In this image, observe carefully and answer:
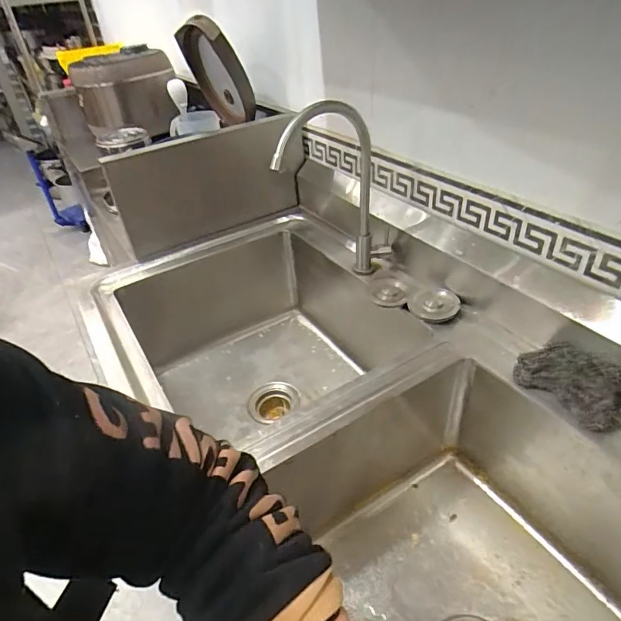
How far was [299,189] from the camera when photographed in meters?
1.12

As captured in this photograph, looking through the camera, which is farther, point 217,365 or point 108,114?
point 108,114

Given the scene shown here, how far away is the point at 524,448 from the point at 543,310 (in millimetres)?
208

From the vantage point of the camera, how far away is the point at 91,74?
55.22 inches

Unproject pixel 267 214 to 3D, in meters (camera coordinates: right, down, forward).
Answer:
(-0.104, -0.235, 1.104)

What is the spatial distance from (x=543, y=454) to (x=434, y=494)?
20.0 centimetres

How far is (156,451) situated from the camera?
0.27m

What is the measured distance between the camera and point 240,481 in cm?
30.0

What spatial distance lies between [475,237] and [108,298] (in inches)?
27.25

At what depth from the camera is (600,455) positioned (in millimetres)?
548

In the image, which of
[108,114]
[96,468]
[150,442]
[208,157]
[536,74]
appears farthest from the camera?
[108,114]

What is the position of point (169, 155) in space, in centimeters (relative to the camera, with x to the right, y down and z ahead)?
(-32.0, -35.1, 102.4)

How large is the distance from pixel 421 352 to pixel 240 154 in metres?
0.63

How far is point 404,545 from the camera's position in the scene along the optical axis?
0.70 meters

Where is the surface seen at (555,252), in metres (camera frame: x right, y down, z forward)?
(0.348, -0.083, 0.641)

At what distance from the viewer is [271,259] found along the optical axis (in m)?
1.09

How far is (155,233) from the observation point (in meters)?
1.11

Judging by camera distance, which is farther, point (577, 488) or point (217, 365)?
point (217, 365)

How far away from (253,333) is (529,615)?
0.77m

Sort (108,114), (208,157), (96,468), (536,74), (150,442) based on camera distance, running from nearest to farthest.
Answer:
(96,468) → (150,442) → (536,74) → (208,157) → (108,114)

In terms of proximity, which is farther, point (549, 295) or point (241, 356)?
point (241, 356)

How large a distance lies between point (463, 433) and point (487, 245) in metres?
0.42

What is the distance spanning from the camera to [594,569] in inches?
25.10
